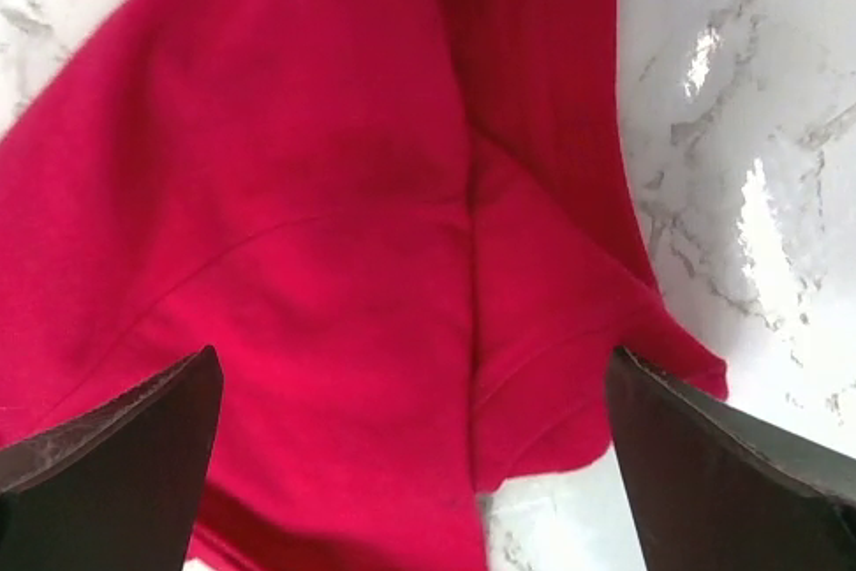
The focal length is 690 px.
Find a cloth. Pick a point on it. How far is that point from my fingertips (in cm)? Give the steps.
Where the fingertips would meet: at (410, 369), depth ~ 14.9 cm
Cloth: at (326, 161), depth ~ 16.4 cm
Forward = object depth - fingertip depth = 16.4 - 14.9 = 1.5 cm
Right of the fingertips ~ -2.0 cm
Down from the fingertips ~ -4.7 cm
Straight-line distance = sqrt(forward**2 + right**2 + down**2) = sqrt(1.5**2 + (-2.0)**2 + (-4.7)**2) = 5.3 cm
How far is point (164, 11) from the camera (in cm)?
15.7
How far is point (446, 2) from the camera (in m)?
0.151
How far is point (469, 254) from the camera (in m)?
0.170
